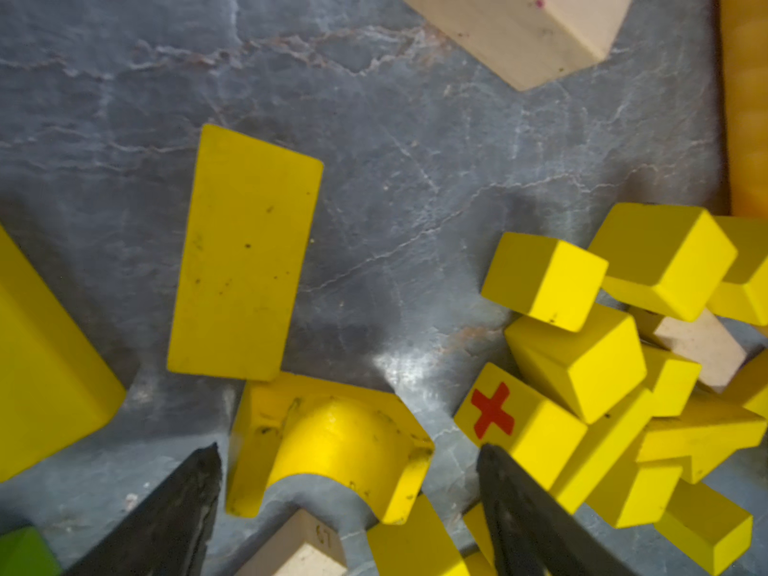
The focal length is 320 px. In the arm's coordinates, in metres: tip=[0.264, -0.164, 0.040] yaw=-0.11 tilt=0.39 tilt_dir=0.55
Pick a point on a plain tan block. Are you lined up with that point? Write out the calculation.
Plain tan block: at (303, 550)
Spot straight below the gripper: (325, 428)
Error right in the image: about -0.011 m
Error up in the image: about -0.041 m
Image right, in the arm's axes = (cos(yaw), sin(yaw)) = (cos(-0.11), sin(-0.11)) = (0.994, -0.110)
Image up, in the arm's axes = (-sin(yaw), cos(yaw)) = (0.110, 0.994)
Move = error right * image right + error up * image up = -0.011 * (0.994, -0.110) + (-0.041) * (0.110, 0.994) = (-0.015, -0.040) m
New position = tip + move = (0.264, -0.164) + (-0.015, -0.040) = (0.249, -0.204) m
Distance to move = sqrt((-0.015)^2 + (-0.040)^2) = 0.043 m
Lined up (within 0.02 m)? 0.043 >= 0.02, so no
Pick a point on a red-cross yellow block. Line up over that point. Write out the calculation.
Red-cross yellow block: at (505, 414)
Spot straight below the gripper: (325, 428)
Error right in the image: about 0.064 m
Error up in the image: about -0.001 m
Image right, in the arm's axes = (cos(yaw), sin(yaw)) = (cos(-0.11), sin(-0.11)) = (0.994, -0.110)
Image up, in the arm's axes = (-sin(yaw), cos(yaw)) = (0.110, 0.994)
Move = error right * image right + error up * image up = 0.064 * (0.994, -0.110) + (-0.001) * (0.110, 0.994) = (0.064, -0.008) m
New position = tip + move = (0.264, -0.164) + (0.064, -0.008) = (0.328, -0.172) m
Distance to move = sqrt(0.064^2 + (-0.008)^2) = 0.064 m
Already lined up (within 0.02 m)? 0.064 >= 0.02, so no
